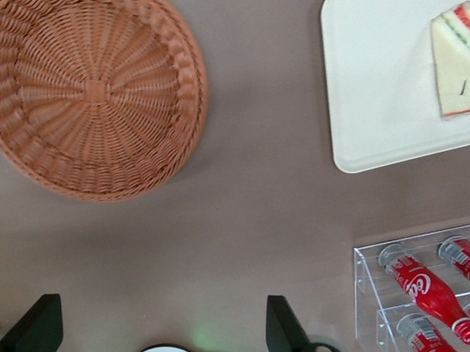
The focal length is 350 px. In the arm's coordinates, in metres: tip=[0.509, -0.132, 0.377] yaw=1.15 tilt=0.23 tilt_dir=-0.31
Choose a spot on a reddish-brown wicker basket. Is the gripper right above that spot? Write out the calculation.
Reddish-brown wicker basket: at (89, 86)
Spot straight below the gripper: (176, 130)
Error right in the picture ≈ -0.115 m
Error up in the picture ≈ 0.059 m
Picture right, in the arm's axes = (cos(yaw), sin(yaw)) = (cos(1.15), sin(1.15)) = (0.408, 0.913)
Picture up, in the arm's axes = (-sin(yaw), cos(yaw)) = (-0.913, 0.408)
Move = error right * picture right + error up * picture up = -0.115 * (0.408, 0.913) + 0.059 * (-0.913, 0.408) = (-0.101, -0.081) m
Target = tip + move = (0.509, -0.132) + (-0.101, -0.081) = (0.408, -0.213) m
Length of the move = sqrt((-0.101)^2 + (-0.081)^2) = 0.129 m
Lined up (within 0.02 m)? 0.129 >= 0.02, so no
